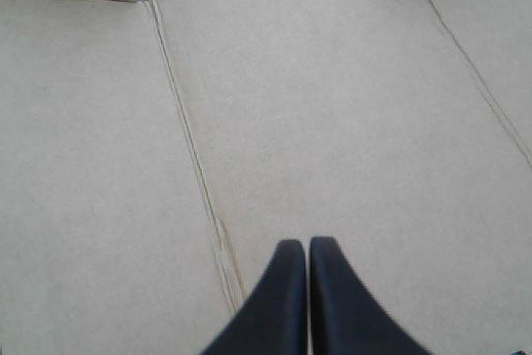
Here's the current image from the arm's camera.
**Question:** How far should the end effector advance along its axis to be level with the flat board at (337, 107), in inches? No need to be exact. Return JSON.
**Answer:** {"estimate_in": 10}

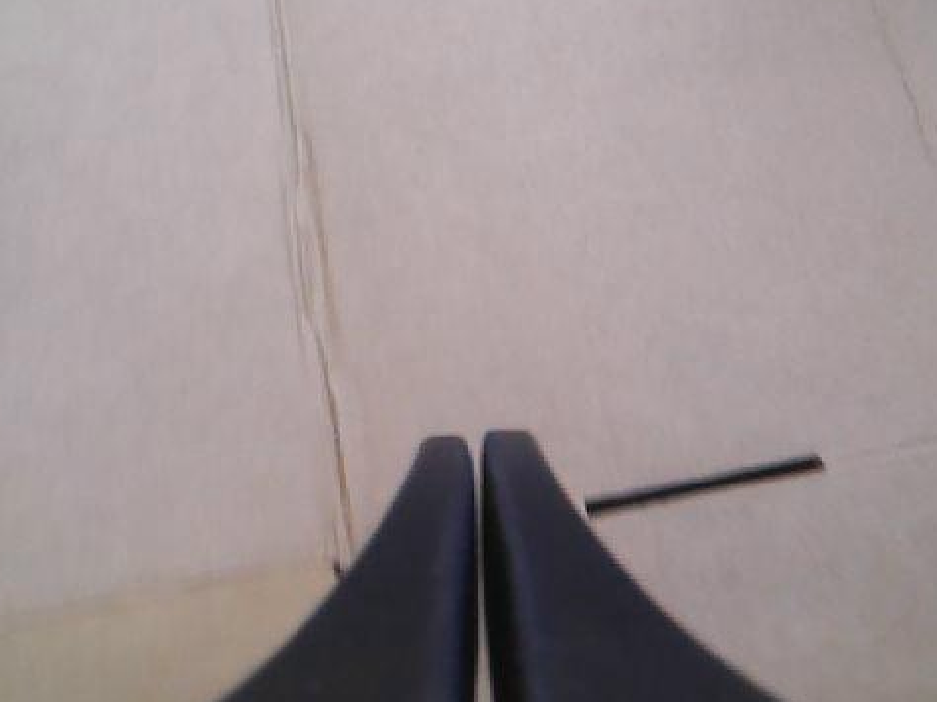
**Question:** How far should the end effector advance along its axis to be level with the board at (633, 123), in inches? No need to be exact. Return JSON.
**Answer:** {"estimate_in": 8}

